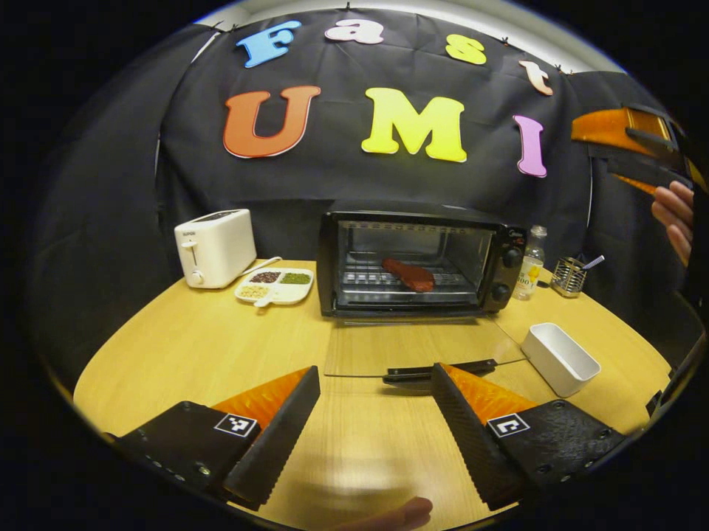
camera depth of the oven door at pixel x=419, y=345 = 31 centimetres
the food at pixel x=409, y=274 behind point x=417, y=229 (depth) = 9 centimetres
camera-to-point x=484, y=332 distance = 32 centimetres
the counter at pixel x=205, y=354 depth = 26 centimetres
point x=283, y=363 observed depth = 27 centimetres
point x=554, y=247 depth (from camera) = 67 centimetres
point x=372, y=150 distance from viewpoint = 59 centimetres
point x=523, y=159 distance from viewpoint = 57 centimetres
